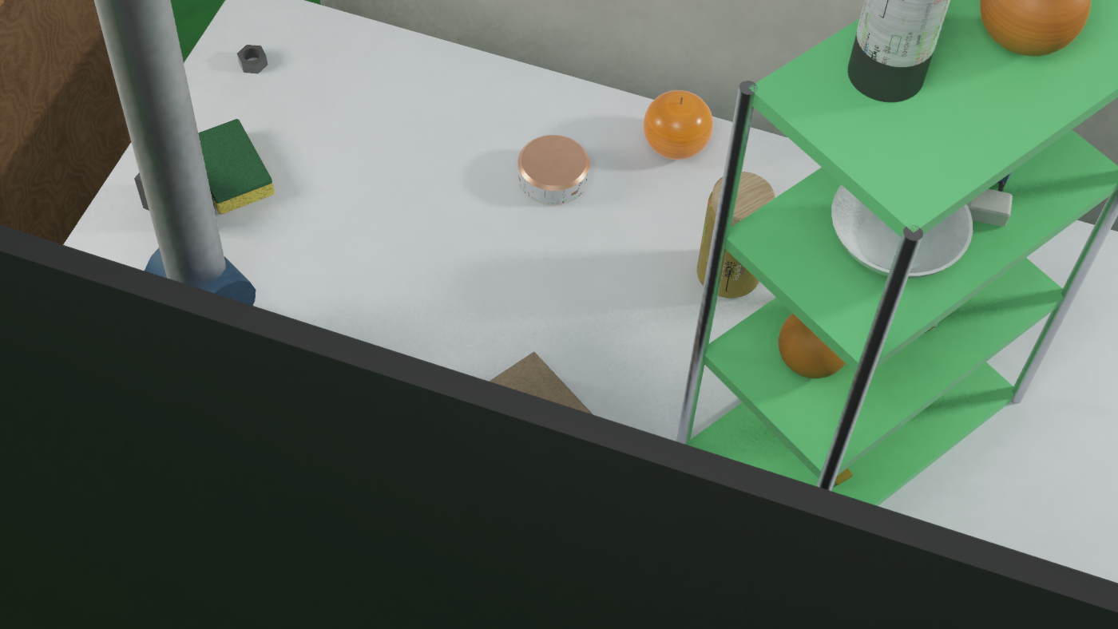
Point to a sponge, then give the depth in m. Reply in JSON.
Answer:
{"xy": [233, 168], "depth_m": 1.889}

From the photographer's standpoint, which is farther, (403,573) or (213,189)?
(213,189)

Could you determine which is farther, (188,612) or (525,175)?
(525,175)

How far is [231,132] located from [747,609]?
3.333 feet

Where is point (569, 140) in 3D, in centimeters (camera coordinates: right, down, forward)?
(1.3, -20.7, 191.7)

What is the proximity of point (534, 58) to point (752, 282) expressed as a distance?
27.20 inches

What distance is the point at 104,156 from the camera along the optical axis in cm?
225.1

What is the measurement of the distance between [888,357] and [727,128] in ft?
2.270

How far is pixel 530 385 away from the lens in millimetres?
1716

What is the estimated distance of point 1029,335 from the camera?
1822mm

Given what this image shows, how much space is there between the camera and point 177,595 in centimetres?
157.3

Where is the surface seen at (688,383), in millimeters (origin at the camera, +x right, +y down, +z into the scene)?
(129, 69, 1600)

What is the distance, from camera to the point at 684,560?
113.7 cm

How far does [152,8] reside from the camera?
4.376 ft

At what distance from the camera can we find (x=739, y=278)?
1.800 meters

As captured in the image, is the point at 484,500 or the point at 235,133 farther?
the point at 235,133

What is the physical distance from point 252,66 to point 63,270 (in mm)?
930

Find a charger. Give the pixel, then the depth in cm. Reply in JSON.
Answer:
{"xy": [992, 207], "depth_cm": 140.2}

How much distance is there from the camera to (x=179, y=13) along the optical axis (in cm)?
295.5
